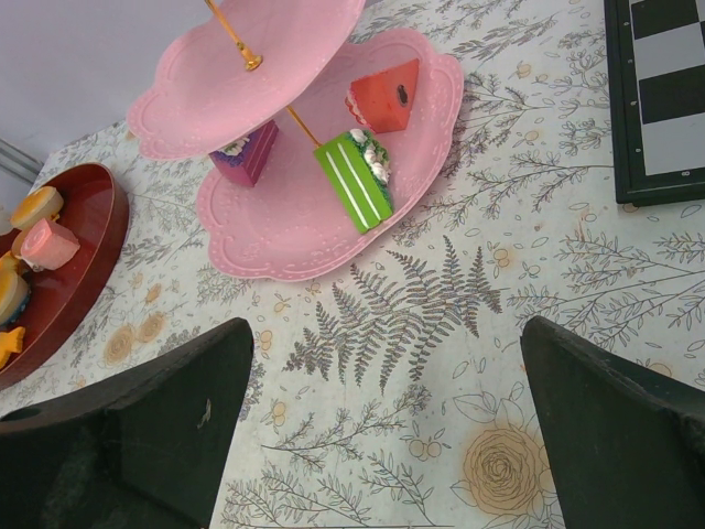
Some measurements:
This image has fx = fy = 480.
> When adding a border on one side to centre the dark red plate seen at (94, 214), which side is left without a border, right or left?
right
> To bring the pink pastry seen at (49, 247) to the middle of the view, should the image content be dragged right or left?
right
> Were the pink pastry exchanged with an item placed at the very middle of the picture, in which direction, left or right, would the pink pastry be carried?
right
